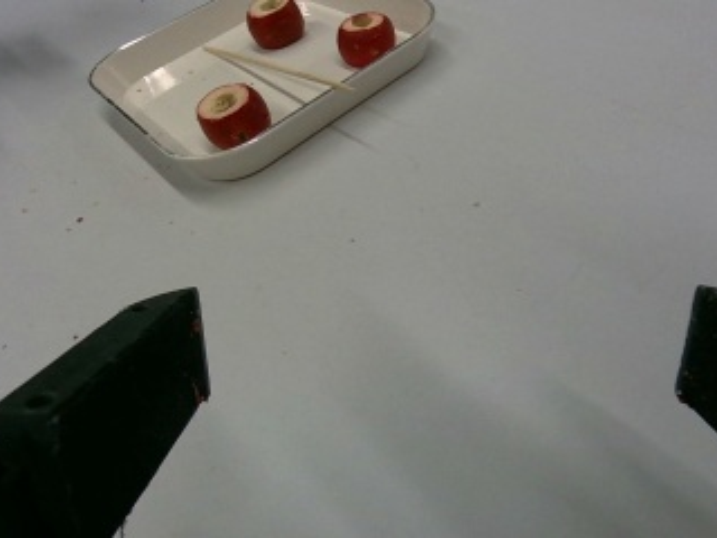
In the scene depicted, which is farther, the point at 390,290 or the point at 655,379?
the point at 390,290

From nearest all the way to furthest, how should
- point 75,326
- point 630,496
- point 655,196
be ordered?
1. point 630,496
2. point 655,196
3. point 75,326

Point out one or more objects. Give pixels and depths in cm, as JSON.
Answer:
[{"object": "shallow white tray", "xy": [258, 158], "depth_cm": 20.7}, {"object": "thin wooden skewer", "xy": [278, 68], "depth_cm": 26.2}]

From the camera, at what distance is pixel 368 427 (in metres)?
0.132

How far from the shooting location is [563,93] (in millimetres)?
203

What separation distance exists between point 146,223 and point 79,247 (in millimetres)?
29

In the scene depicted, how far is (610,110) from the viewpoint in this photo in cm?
18.9

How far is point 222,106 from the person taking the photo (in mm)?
216

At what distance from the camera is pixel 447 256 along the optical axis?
162 mm

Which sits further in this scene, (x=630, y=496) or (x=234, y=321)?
(x=234, y=321)

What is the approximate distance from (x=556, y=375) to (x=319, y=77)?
0.610 feet

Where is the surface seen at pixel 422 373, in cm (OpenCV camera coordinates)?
(1.8, 3.0, 13.8)

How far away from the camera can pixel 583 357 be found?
12.9 centimetres

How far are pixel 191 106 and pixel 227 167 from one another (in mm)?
78

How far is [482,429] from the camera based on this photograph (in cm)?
12.4

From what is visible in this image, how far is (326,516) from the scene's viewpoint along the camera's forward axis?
12.0 centimetres

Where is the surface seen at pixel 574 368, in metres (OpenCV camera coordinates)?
(0.059, 0.027, 0.128)

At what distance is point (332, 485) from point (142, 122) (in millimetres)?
218
